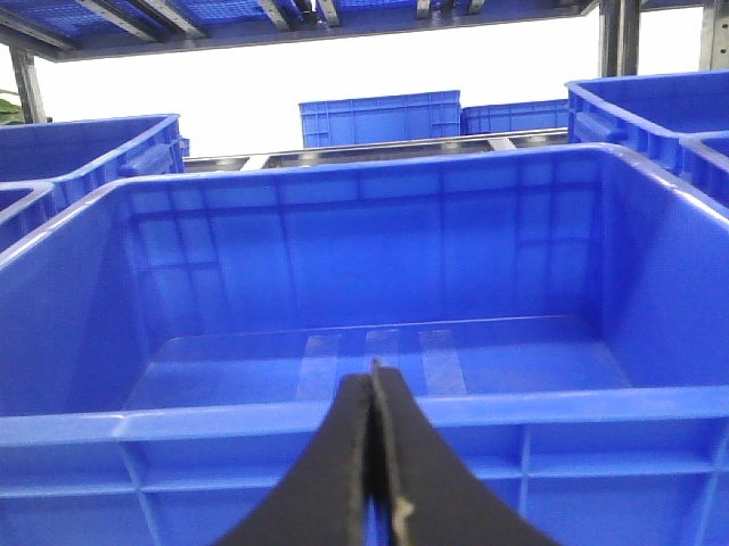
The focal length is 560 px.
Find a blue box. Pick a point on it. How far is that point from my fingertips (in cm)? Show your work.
Where the fingertips would meet: pixel (375, 413), depth ≈ 11.7 cm
Blue box: pixel (424, 114), depth ≈ 148.6 cm
Forward = object depth - fingertip depth = 148.6 - 11.7 = 136.9 cm
Right of the fingertips ≈ 16.4 cm
Down from the fingertips ≈ -41.7 cm
Straight-line distance = √(forward² + right² + down²) = √(136.9² + 16.4² + (-41.7)²) = 144.0 cm
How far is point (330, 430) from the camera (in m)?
0.088
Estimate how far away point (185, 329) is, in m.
0.538
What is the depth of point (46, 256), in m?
0.373
